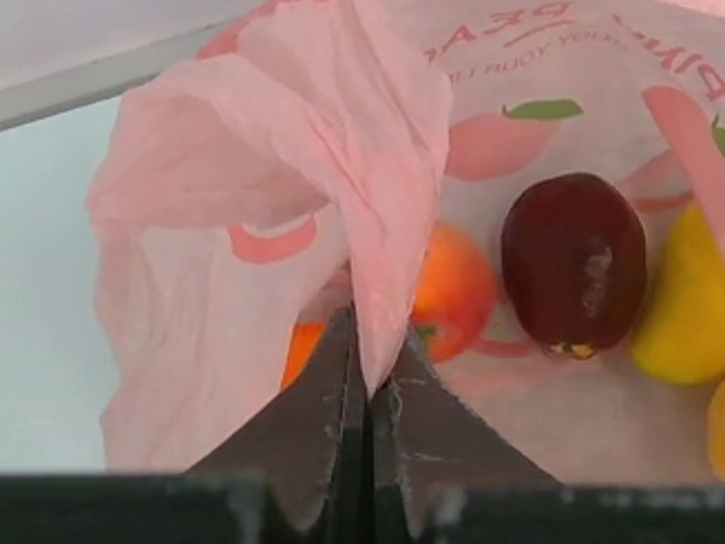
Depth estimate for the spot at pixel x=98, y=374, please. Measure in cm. 46.6 cm.
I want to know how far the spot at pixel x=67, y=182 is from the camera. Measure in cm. 50.1 cm.
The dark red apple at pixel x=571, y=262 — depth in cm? 38.8 cm.
